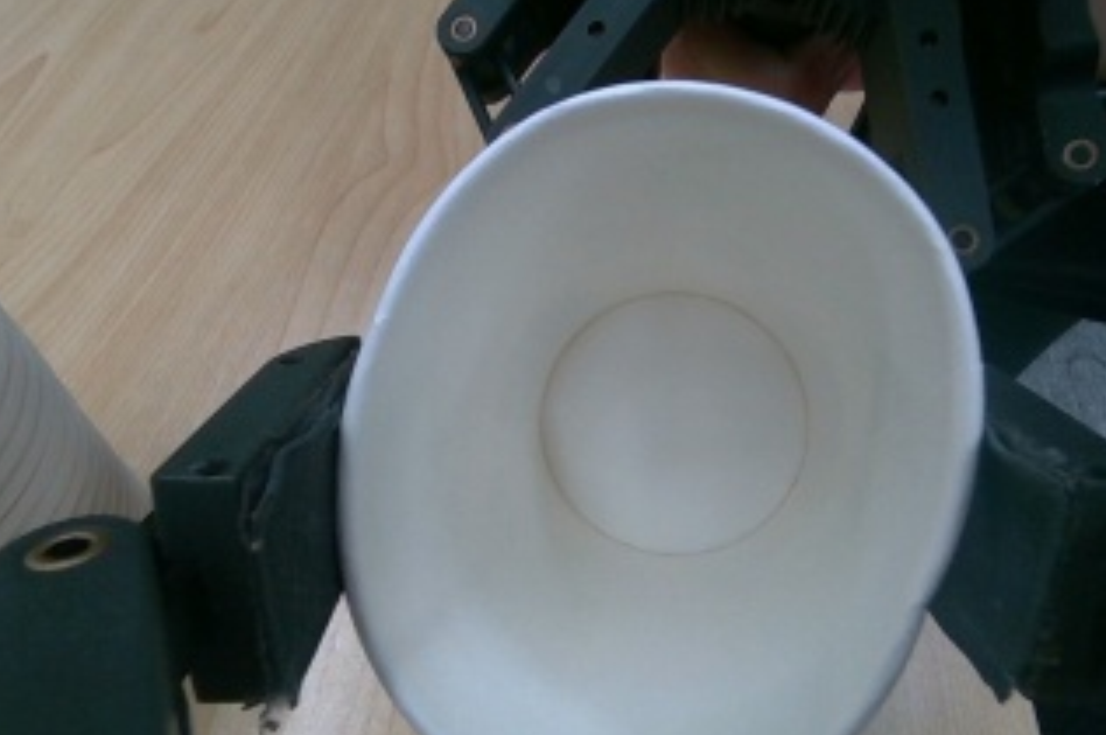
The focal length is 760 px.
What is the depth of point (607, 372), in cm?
10.9
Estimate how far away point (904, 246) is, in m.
0.079
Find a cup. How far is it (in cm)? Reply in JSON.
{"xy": [673, 439], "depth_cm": 11.0}
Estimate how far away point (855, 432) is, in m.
0.095
